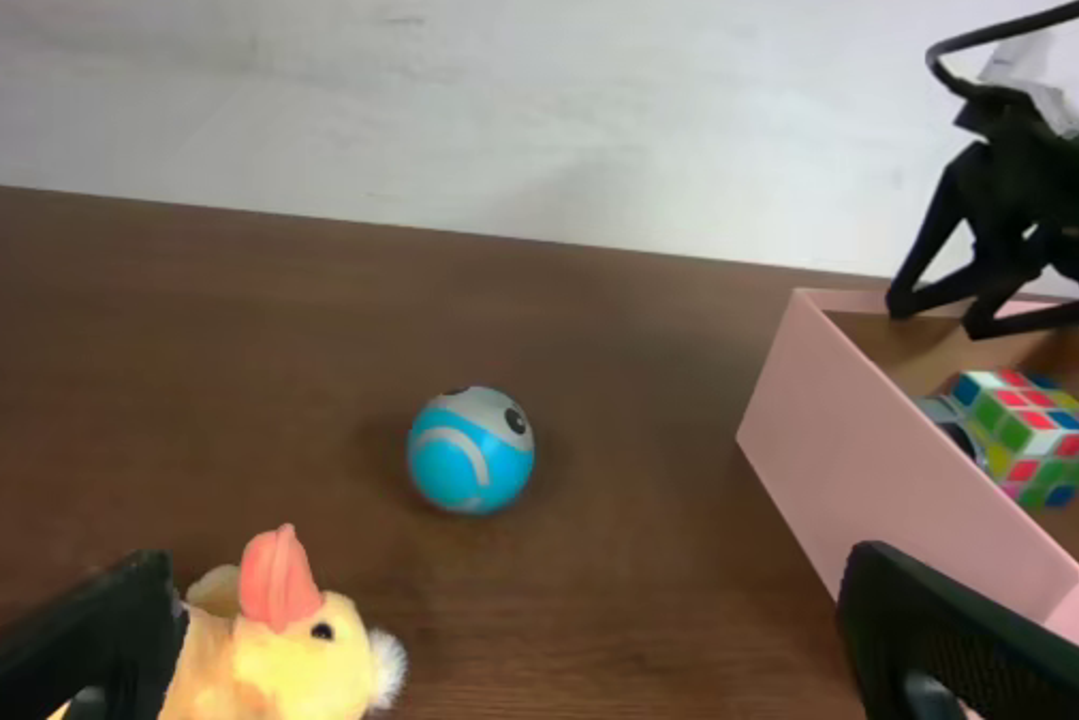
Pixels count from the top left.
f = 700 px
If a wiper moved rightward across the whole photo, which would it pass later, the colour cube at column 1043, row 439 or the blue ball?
The colour cube

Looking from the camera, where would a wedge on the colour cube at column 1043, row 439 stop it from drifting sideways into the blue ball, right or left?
Left

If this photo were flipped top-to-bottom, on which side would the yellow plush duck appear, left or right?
Left

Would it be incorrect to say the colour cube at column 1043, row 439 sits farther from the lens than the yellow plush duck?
No

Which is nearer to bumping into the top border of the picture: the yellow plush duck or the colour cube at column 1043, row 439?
The colour cube

